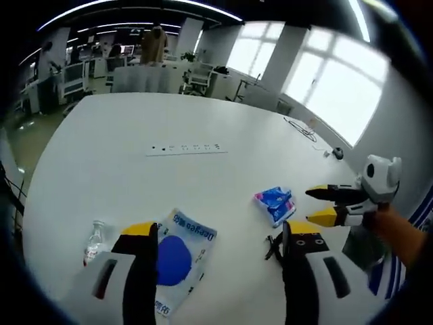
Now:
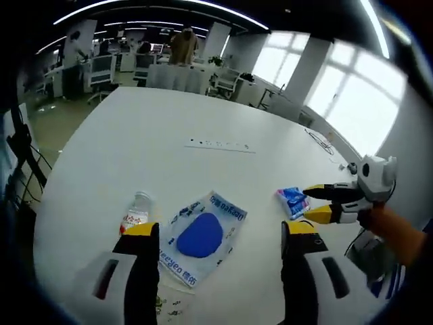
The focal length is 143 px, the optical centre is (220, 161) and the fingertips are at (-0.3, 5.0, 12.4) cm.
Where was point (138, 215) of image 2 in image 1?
[96, 248]
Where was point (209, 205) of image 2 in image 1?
[172, 226]
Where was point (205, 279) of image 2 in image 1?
[178, 308]
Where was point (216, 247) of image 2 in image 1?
[186, 273]
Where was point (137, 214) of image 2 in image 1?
[95, 247]
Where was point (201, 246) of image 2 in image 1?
[170, 273]
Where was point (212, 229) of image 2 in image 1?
[178, 253]
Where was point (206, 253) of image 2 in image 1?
[176, 280]
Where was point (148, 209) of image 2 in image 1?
[106, 239]
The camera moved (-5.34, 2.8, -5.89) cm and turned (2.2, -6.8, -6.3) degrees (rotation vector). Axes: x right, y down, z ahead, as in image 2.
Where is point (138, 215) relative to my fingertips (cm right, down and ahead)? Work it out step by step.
Match in image 1: (96, 248)
Lens distortion: too large to triangulate
Estimated depth: about 20.2 cm
Right of the camera: about -14.0 cm
Down from the camera: about 9.3 cm
Offset = (right, down, depth) - fingertips = (-14.0, 9.3, 20.2) - (-0.3, 5.0, 12.4) = (-13.7, 4.3, 7.8) cm
If I closed now, would that point be between the fingertips? no
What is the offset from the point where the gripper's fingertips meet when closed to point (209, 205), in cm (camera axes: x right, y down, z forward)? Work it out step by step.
Match in image 1: (172, 226)
Lens distortion: too large to triangulate
Estimated depth: about 31.9 cm
Right of the camera: about -2.5 cm
Down from the camera: about 10.3 cm
Offset = (right, down, depth) - fingertips = (-2.5, 10.3, 31.9) - (-0.3, 5.0, 12.4) = (-2.2, 5.3, 19.5) cm
If I closed now, would that point be between the fingertips? no
